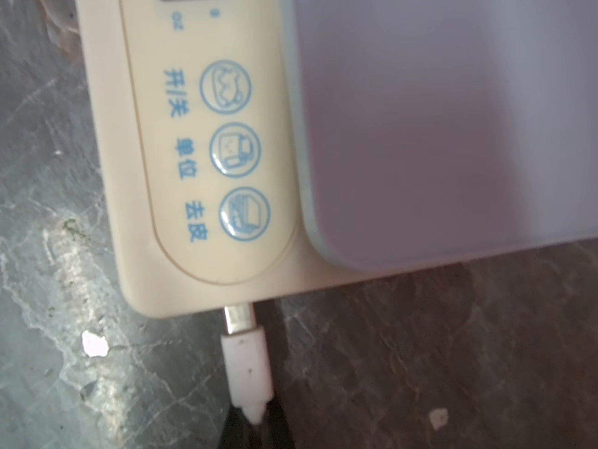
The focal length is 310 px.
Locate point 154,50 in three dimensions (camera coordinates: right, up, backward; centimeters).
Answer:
(-3.6, 4.0, -7.2)

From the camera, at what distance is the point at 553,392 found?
127mm

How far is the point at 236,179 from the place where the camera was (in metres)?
0.076

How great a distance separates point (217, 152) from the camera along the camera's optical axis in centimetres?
7.6

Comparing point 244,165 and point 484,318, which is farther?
point 484,318

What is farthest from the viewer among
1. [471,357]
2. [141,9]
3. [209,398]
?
[471,357]

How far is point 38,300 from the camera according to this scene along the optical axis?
7.8 cm

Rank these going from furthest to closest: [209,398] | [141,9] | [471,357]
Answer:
[471,357], [209,398], [141,9]

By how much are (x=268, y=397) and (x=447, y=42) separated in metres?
0.093

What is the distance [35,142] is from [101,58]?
0.113ft

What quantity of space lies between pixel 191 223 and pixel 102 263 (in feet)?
0.116

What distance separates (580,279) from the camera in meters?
0.130

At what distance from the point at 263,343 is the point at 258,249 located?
2.5 cm

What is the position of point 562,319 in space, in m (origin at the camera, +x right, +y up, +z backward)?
(0.093, -0.032, -0.128)

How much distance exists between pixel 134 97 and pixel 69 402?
84mm

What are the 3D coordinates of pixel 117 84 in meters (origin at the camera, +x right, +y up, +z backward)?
(-0.044, 0.032, -0.069)

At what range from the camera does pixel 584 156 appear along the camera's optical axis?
3.55 inches

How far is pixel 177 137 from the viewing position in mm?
73

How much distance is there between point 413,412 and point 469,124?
0.087 metres

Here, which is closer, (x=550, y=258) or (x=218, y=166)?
(x=218, y=166)

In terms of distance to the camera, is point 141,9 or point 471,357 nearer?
point 141,9

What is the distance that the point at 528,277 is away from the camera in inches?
4.90

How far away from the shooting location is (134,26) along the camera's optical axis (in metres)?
0.071
